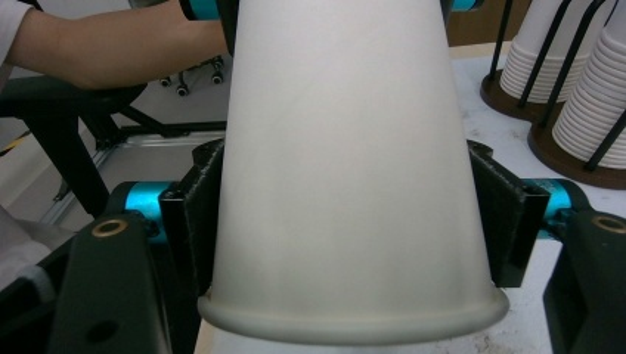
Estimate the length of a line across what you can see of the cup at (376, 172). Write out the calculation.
Real size ≈ 6.4 cm
Endpoints: (223, 172), (471, 172)
Apparent size = 471 - 223 = 248 px
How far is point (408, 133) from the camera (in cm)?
7.5
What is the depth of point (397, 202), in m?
0.07
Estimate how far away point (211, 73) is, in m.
2.08
